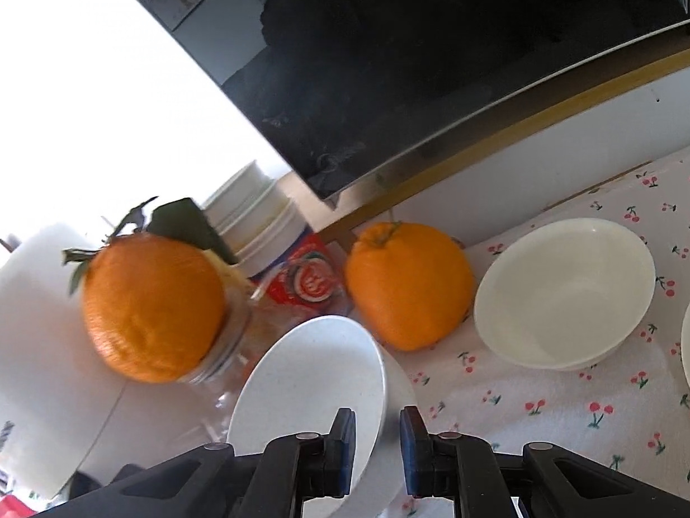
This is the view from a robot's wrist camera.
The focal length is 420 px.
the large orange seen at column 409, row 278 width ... 9 cm
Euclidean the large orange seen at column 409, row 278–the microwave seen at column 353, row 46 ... 17 cm
